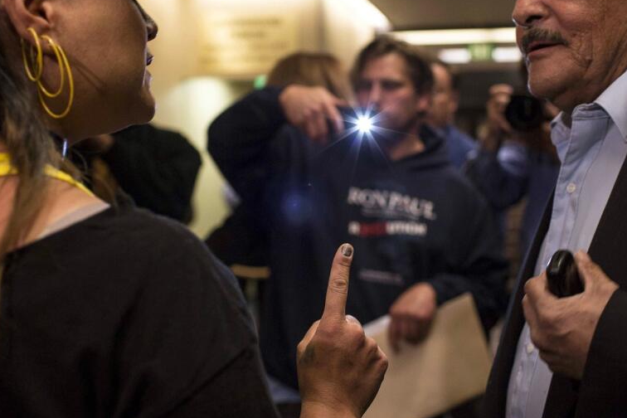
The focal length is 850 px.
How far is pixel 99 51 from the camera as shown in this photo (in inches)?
31.3

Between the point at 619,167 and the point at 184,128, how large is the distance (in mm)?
1302

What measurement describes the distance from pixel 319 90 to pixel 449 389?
80cm

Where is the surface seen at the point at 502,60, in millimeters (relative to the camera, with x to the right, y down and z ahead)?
(711, -558, 3182)

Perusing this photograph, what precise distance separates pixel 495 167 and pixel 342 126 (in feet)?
3.41

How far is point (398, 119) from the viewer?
7.55 ft

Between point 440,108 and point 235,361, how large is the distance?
281cm

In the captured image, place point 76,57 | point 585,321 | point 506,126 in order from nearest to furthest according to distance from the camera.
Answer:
point 76,57, point 585,321, point 506,126

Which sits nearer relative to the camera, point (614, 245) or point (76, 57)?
point (76, 57)

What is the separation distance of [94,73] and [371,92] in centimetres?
156

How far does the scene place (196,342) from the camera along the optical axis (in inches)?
26.1

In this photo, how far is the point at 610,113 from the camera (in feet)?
4.11

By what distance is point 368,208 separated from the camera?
2.10 m

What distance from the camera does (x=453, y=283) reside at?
7.30ft

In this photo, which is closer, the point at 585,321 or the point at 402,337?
the point at 585,321

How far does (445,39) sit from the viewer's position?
301 centimetres

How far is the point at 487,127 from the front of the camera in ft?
10.1

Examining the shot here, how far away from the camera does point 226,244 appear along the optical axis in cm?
217

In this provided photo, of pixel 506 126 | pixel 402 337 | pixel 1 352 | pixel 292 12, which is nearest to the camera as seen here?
pixel 1 352

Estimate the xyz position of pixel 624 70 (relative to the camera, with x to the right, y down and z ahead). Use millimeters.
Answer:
(481, -213, 1299)

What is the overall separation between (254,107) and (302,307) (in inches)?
21.1

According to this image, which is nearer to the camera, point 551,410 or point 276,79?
point 551,410

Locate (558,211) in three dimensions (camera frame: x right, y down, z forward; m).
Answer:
(0.39, 0.00, 1.36)
